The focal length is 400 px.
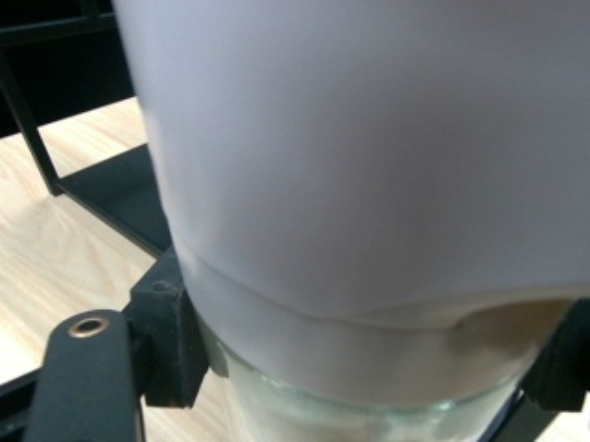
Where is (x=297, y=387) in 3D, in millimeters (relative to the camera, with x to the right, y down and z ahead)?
(1, 28, 67)

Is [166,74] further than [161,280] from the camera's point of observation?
No

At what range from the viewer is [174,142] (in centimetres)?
5.2

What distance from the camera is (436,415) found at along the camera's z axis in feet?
0.22

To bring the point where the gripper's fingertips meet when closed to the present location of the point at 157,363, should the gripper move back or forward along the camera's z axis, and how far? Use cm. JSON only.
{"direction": "back", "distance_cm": 3.5}

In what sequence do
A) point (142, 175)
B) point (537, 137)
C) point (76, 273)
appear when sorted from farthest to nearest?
point (142, 175)
point (76, 273)
point (537, 137)

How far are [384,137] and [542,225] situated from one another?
19 millimetres

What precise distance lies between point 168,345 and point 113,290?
233 mm

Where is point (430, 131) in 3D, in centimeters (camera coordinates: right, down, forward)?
(1.3, -0.9, 3.8)

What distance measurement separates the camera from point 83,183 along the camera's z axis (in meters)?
0.36

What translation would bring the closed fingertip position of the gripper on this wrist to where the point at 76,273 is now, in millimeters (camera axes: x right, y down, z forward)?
(-171, 31, 182)

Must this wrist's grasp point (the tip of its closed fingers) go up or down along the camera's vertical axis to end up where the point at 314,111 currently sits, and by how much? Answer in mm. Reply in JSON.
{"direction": "up", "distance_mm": 17}

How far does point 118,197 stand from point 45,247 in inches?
2.65

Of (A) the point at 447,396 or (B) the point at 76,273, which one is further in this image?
(B) the point at 76,273

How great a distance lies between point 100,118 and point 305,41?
0.52 m

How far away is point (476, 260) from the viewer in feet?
0.15

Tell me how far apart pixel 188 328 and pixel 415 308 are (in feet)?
0.15

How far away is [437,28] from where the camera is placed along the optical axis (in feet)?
0.11

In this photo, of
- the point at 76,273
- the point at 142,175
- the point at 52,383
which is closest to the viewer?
the point at 52,383

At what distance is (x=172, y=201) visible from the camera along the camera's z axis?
2.36 inches

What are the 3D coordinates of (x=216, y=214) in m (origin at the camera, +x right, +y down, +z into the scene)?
(-0.010, -0.001, 0.053)

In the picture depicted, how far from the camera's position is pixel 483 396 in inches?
2.60

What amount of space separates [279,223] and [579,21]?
0.115ft

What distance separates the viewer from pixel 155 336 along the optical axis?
76 millimetres

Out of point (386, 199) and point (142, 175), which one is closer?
point (386, 199)

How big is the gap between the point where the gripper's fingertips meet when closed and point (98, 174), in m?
0.33

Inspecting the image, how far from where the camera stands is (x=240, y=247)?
0.179 ft
